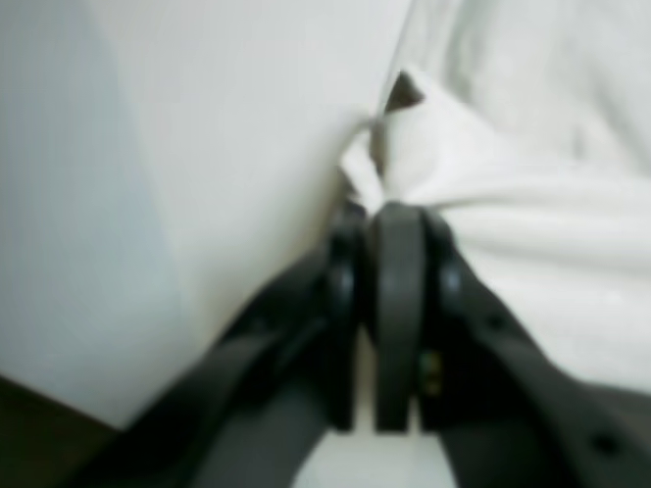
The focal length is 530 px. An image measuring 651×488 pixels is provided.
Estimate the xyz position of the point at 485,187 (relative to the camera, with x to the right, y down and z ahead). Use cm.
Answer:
(5.8, -2.0, 18.9)

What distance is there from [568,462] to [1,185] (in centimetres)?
25.8

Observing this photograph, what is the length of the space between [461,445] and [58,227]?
0.693ft

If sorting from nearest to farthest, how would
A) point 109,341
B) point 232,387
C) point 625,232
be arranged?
point 232,387 < point 625,232 < point 109,341

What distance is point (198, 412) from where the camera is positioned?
68 mm

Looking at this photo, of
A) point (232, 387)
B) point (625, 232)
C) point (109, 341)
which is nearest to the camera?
point (232, 387)

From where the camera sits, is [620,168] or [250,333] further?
[620,168]

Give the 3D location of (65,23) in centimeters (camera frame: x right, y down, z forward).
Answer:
(-10.5, -9.0, 23.4)

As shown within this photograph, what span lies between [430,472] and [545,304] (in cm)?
9.4

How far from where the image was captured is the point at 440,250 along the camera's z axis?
0.337ft

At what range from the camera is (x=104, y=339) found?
0.808 ft

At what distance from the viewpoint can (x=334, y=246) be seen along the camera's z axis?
0.354ft

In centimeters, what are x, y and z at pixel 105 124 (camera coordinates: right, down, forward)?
(-9.1, -4.9, 23.6)

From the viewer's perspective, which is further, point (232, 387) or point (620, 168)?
point (620, 168)

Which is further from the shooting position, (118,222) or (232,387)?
(118,222)

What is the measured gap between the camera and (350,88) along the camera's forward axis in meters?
0.22

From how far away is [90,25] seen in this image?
23.3 cm

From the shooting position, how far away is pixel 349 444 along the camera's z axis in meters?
0.23

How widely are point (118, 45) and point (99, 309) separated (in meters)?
0.11

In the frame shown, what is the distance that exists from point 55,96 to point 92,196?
0.04 meters

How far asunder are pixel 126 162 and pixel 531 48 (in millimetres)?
170

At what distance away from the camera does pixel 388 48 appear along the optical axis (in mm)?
212

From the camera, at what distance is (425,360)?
4.00 inches
